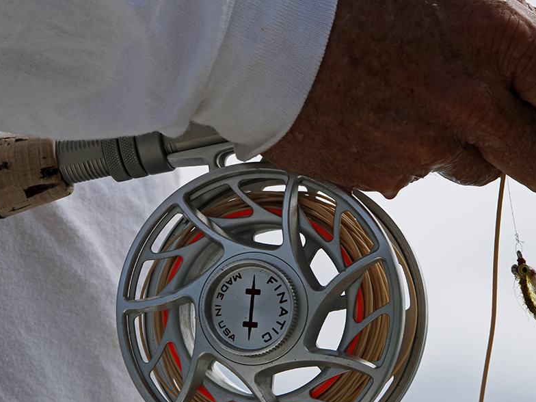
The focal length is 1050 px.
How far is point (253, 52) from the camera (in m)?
0.30
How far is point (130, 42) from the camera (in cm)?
29.7
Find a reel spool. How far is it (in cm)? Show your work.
Location: (271, 313)
Endpoints: (121, 278), (421, 347)
Size in the image = sqrt((421 - 121)^2 + (347 - 278)^2) = 308 px
Actual size: about 10.0 cm
Depth = focal length * actual size / size in the image = 1050 * 10.0 / 308 = 34.1 cm
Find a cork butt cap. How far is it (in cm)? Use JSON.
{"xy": [14, 173], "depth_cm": 36.3}
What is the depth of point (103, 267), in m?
0.42
